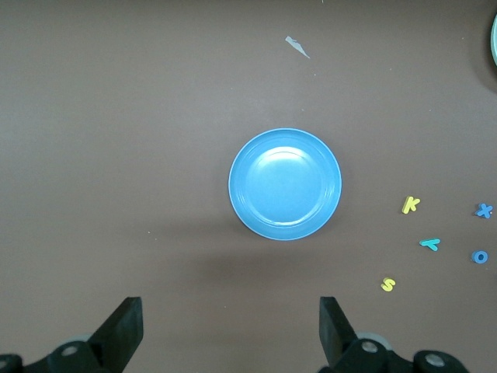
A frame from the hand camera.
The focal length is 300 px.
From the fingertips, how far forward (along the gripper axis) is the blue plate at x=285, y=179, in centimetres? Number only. 38.8
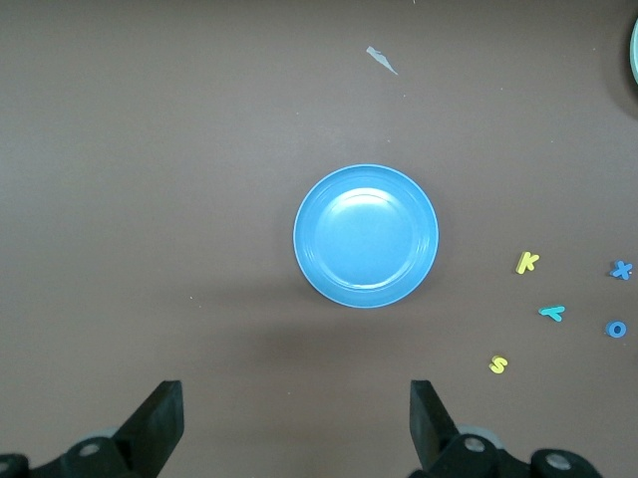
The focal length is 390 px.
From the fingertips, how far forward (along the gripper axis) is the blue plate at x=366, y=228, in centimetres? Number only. 38.8
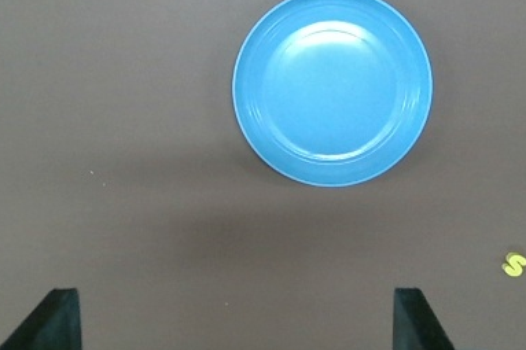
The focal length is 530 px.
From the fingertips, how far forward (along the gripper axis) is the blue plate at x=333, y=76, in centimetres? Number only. 38.8
